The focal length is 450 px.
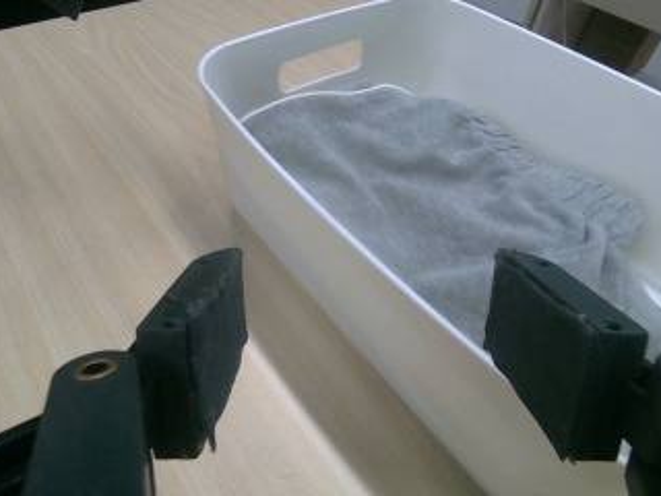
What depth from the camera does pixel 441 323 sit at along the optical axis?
14.1cm

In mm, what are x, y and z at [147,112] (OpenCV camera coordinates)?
(-149, -110, 363)

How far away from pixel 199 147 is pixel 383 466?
9.95 inches

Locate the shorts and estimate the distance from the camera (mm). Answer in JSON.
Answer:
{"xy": [426, 187], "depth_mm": 269}

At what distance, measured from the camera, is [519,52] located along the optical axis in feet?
0.95

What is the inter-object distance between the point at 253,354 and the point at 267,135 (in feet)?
0.39

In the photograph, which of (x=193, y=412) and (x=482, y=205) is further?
(x=482, y=205)

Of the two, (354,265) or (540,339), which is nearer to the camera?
(540,339)

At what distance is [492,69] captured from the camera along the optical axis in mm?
310

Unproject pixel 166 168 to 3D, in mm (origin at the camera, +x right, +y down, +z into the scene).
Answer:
(-118, -57, 321)

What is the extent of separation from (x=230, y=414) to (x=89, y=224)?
0.520 feet

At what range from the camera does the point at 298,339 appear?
0.788 ft

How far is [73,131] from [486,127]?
0.30 meters

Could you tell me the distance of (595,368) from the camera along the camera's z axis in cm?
6.8

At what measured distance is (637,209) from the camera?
0.26 m

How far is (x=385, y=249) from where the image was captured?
0.25 m

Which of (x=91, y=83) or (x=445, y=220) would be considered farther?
(x=91, y=83)

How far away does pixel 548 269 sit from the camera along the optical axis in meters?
0.09
